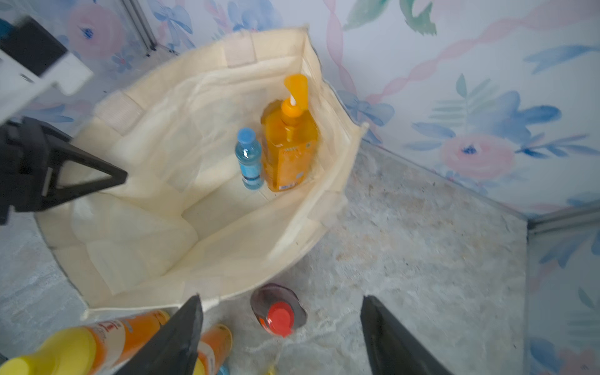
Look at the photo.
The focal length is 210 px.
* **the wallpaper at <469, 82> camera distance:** 37.8 centimeters.
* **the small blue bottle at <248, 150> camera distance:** 37.6 centimeters.
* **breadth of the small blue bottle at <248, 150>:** 4.3 centimeters.
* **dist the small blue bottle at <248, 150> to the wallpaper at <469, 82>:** 41.5 centimeters.
